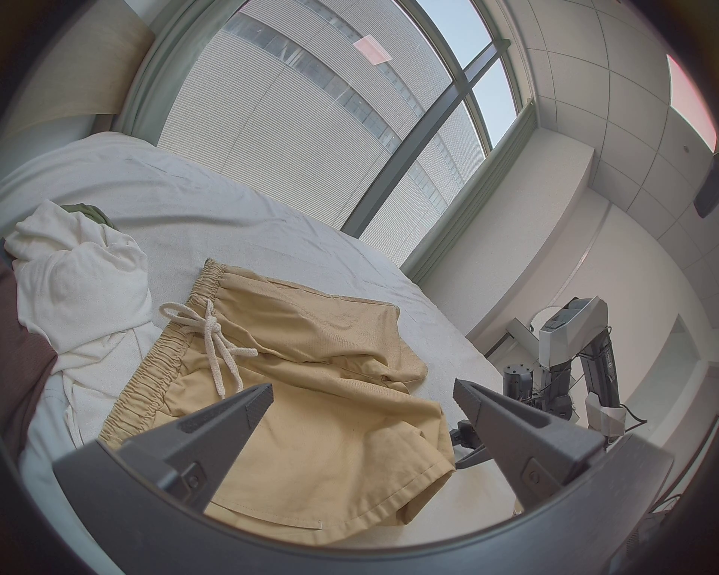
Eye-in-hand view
**Question:** From the camera, how far is point (333, 149), in m?
**Answer:** It's roughly 1.08 m from the lens.

**Question:** Estimate the distance between the camera and point (327, 411). Answer in m.
**Answer:** Approximately 0.21 m.

**Question:** How far is point (365, 326) from where the picture was taken, in m?
**Answer:** Close to 0.37 m.

**Question:** From this vantage point, how far off is point (348, 236), in m?
**Answer:** Depth: 1.28 m.

